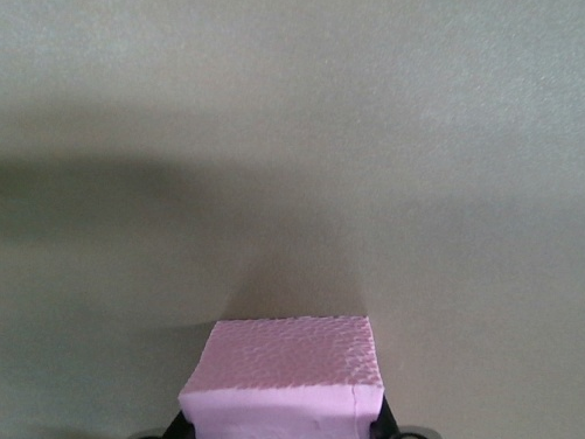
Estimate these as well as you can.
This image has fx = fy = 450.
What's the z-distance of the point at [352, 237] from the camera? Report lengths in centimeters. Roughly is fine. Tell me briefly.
The point at [352, 237] lies at roughly 17 centimeters from the camera.
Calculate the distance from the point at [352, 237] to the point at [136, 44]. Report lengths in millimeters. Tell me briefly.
A string stretched from the point at [352, 237] to the point at [136, 44] would measure 104 millimeters.
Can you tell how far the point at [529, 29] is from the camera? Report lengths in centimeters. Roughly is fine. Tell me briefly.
Relative to the camera, the point at [529, 29] sits at a depth of 16 centimeters.
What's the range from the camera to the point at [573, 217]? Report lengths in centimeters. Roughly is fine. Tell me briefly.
The point at [573, 217] lies at roughly 17 centimeters from the camera.
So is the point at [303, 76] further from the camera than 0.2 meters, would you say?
no
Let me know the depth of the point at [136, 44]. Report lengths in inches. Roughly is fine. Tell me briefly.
The point at [136, 44] appears at a camera distance of 6 inches.
